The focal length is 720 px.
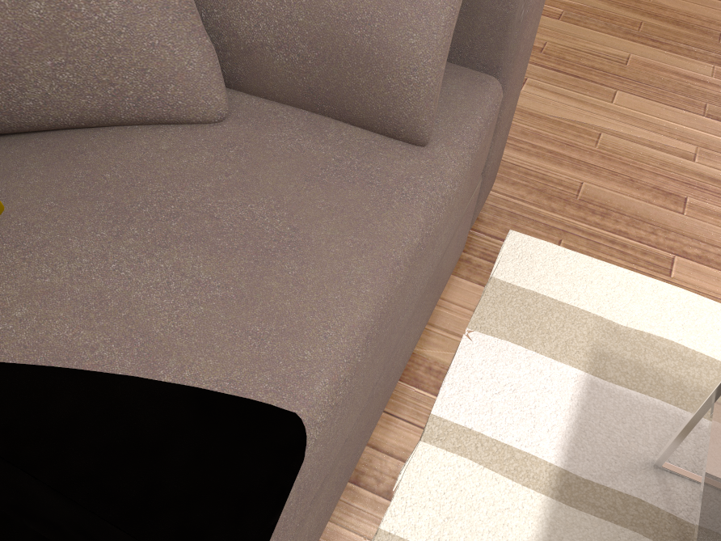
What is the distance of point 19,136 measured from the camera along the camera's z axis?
113 centimetres

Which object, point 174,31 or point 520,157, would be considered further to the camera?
point 520,157

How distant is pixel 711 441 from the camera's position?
1.20m

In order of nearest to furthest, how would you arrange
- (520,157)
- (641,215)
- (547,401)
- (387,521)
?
(387,521) → (547,401) → (641,215) → (520,157)

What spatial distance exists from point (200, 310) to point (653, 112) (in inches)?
73.1

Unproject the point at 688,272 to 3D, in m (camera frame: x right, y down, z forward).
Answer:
(0.84, 0.01, 1.83)

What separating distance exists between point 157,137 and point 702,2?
2526mm

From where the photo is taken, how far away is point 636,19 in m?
2.68

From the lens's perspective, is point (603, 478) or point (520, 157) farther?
point (520, 157)

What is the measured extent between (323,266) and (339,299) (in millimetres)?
59

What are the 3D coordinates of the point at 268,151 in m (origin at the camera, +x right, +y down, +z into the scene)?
(-0.15, -0.19, 1.14)

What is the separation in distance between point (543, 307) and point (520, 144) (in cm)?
63

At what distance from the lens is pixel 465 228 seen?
1606mm

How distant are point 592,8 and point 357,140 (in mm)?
1926

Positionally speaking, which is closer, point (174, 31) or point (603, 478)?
point (174, 31)

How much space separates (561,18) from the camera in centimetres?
265

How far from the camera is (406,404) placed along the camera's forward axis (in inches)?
59.7

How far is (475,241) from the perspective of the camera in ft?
6.07

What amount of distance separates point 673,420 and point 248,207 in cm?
104

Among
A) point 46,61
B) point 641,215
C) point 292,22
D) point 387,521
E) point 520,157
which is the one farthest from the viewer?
point 520,157

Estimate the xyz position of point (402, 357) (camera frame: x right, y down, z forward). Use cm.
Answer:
(8, 17, 141)

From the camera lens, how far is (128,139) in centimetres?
113

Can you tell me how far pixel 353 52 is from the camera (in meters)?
1.13
